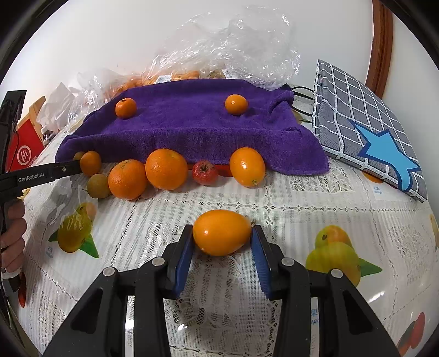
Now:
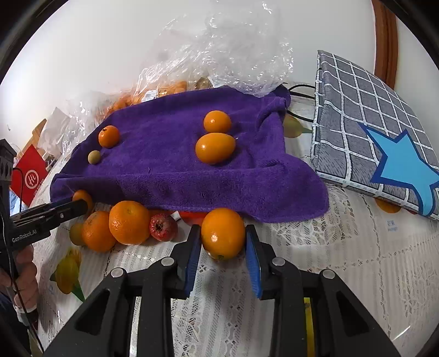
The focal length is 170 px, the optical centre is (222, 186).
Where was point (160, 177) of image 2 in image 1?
[203, 130]
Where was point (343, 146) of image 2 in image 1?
[336, 131]
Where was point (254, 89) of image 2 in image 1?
[265, 84]
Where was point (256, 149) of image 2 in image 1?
[269, 127]
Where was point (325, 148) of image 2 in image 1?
[323, 130]
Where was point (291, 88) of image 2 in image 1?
[293, 88]
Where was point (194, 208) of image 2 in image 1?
[225, 161]
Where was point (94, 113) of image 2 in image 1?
[104, 89]
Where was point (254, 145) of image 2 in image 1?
[267, 124]
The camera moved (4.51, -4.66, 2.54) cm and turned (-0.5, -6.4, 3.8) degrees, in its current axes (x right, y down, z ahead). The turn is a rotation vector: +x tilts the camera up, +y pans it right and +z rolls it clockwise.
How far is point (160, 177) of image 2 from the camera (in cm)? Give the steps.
Match in image 1: (203, 130)
Lens distortion: small
Corrected for the turn = (203, 130) rotated by (0.5, 6.4, -3.8) degrees = (218, 130)
Parallax in x = 218 − 160 = 58 px
Pixels from centre = 218 − 222 = -4 px
Depth = (focal length × move right − pixels from centre × move ahead) ÷ parallax = (170 × 4.51 − (-4) × 2.54) ÷ 58 = (766.7 − (-10.16)) ÷ 58 = 776.86 ÷ 58 = 13.4 cm
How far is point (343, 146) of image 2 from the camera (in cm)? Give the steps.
Match in image 1: (336, 131)
Lens distortion: too large to triangulate
Depth ≈ 14.2 cm
